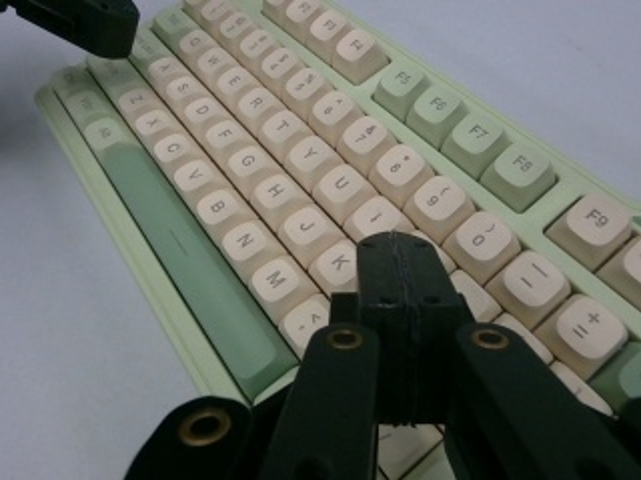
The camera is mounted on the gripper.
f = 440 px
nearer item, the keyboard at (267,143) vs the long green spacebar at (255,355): long green spacebar
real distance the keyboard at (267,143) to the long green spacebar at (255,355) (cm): 8
